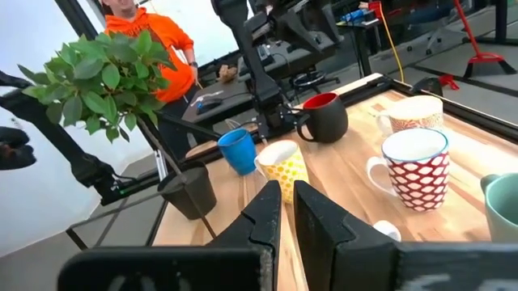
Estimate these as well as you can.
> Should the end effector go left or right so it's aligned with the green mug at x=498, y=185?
right
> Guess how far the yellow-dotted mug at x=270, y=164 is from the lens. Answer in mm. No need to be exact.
521
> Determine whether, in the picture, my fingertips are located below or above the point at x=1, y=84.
Below
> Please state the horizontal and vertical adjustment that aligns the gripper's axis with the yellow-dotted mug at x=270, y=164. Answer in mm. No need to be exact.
right by 1 / down by 161
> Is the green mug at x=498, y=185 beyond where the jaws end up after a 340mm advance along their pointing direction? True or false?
False
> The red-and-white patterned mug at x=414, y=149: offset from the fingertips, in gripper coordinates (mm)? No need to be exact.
right by 199 / down by 77 / forward by 247
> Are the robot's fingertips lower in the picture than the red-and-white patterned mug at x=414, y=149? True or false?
True
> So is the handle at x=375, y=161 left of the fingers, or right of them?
right
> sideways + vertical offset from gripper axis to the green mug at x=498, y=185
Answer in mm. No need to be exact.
right by 245 / down by 85
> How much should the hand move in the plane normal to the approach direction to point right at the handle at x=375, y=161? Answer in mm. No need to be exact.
right by 155 / down by 105
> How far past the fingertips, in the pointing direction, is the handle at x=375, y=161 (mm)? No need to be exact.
267
